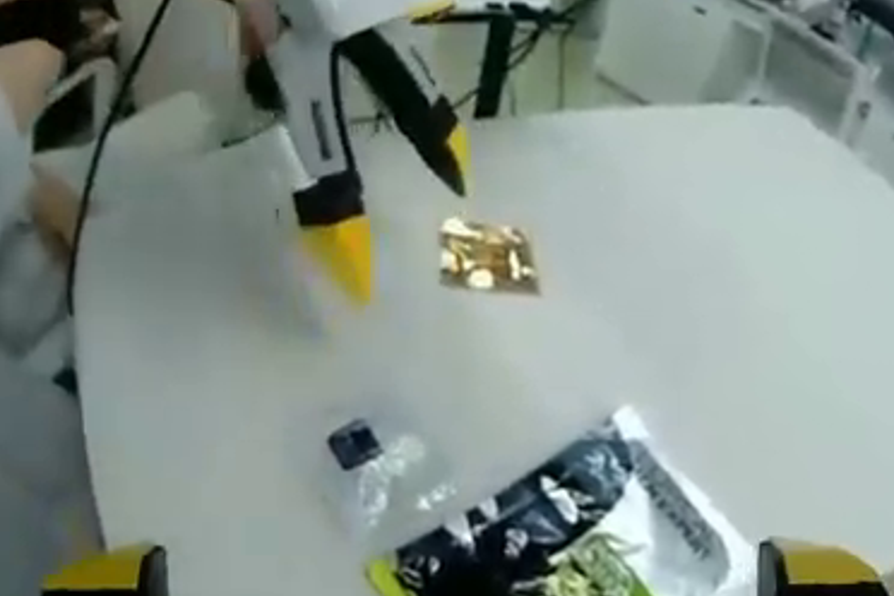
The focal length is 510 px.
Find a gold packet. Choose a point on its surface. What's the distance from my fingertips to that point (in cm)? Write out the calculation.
Where the fingertips would meet: pixel (505, 534), depth ≈ 12.8 cm
Gold packet: pixel (484, 258), depth ≈ 33.6 cm
Ahead = object depth − fingertip depth = 33.6 − 12.8 = 20.8 cm
Right of the fingertips ≈ 0.3 cm
Down from the fingertips ≈ -10.1 cm
Total distance = √(ahead² + right² + down²) = √(20.8² + 0.3² + (-10.1)²) = 23.1 cm
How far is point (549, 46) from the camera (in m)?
2.916
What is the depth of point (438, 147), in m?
0.270
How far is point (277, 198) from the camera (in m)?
0.353
